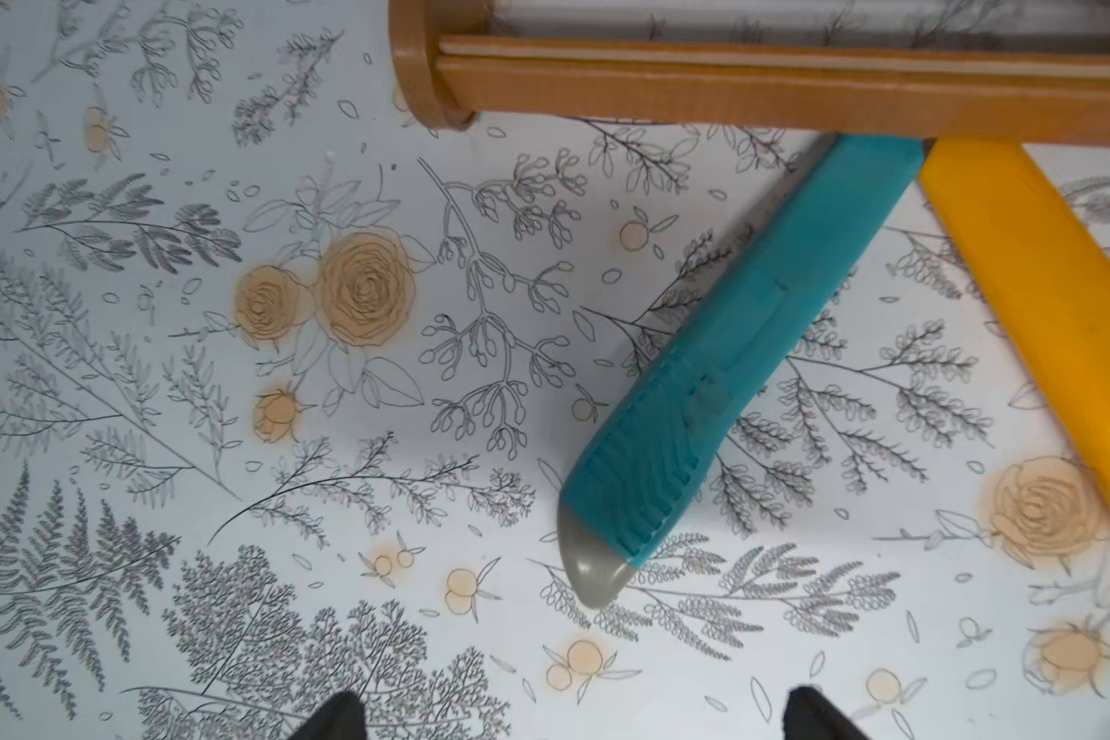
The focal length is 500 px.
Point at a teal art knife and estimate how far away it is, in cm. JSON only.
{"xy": [736, 372], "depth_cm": 14.4}
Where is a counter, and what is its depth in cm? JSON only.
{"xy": [156, 462], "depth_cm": 20.0}
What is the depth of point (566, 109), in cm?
15.1
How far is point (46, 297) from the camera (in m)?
0.211
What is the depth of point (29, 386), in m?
0.213
